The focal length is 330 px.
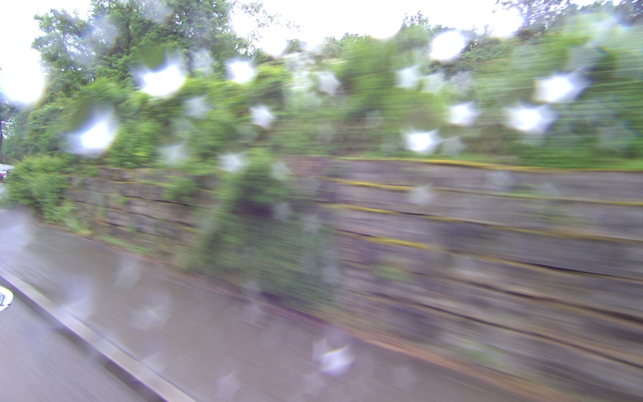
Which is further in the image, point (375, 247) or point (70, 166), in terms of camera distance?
point (70, 166)

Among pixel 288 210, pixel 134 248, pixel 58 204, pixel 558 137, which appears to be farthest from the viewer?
pixel 58 204

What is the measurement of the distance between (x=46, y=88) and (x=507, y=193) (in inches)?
2017

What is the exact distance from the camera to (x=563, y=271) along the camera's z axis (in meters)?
3.45

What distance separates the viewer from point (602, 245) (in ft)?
10.5

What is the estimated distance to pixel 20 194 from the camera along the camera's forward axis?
36.6 ft

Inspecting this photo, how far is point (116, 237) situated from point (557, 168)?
8.75 m

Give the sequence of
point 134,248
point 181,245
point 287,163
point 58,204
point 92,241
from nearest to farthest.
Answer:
point 287,163
point 181,245
point 134,248
point 92,241
point 58,204

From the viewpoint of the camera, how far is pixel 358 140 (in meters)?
5.49

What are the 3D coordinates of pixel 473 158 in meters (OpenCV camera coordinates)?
(1.94, -0.63, 4.25)

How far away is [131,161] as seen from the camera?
9061 mm

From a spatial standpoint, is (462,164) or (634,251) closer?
(634,251)

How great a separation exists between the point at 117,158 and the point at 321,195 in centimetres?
734

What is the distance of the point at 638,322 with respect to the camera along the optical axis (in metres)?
2.99

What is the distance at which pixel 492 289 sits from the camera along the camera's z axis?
3596 millimetres

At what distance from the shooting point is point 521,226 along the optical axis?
3.63 metres

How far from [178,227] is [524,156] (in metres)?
6.03

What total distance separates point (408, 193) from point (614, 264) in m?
2.15

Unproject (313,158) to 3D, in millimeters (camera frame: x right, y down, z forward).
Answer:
(-147, -802, 5331)

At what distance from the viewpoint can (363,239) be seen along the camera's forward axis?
4550 millimetres

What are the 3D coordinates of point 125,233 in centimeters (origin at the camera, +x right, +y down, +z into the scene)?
(-445, 51, 745)

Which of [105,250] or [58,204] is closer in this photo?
[105,250]

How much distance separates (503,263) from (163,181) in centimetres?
688
